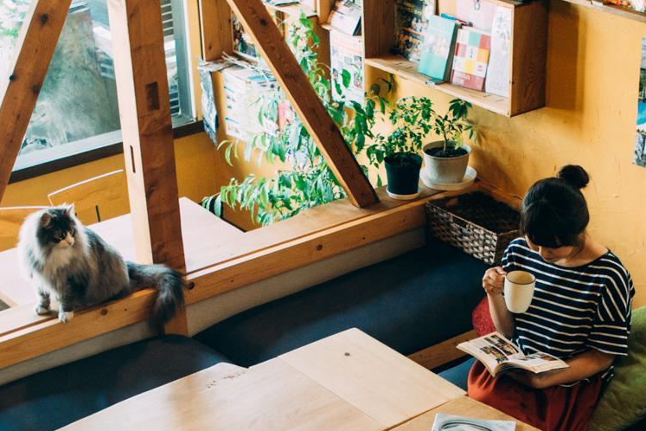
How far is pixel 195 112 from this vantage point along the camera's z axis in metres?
5.50

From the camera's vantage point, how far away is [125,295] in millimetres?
3479

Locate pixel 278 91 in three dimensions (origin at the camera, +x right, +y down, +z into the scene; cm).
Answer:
(-20, -56, 466)

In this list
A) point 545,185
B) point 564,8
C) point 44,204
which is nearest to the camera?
point 545,185

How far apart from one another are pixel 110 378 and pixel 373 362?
0.99m

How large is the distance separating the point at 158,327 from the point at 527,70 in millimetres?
1573

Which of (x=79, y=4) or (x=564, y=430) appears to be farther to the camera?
(x=79, y=4)

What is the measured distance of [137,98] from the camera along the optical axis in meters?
3.41

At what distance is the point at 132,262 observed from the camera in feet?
11.7

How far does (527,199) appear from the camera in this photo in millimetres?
2790

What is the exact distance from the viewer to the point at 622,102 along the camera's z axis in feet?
11.4

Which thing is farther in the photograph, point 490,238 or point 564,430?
point 490,238

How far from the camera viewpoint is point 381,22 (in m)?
4.20

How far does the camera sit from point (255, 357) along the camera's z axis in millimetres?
3481

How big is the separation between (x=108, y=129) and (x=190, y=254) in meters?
1.82

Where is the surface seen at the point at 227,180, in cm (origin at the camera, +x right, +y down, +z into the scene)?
(-52, -19, 557)

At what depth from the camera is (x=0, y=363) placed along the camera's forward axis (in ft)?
10.7

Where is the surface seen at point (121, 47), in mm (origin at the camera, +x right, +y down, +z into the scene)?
(-660, -551, 3391)

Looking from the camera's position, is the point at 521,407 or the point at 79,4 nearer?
the point at 521,407

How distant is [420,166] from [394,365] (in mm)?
1478

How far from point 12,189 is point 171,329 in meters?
1.79

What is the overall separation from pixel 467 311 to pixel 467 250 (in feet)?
1.07

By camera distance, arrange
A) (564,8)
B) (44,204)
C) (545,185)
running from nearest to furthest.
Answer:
(545,185) → (564,8) → (44,204)
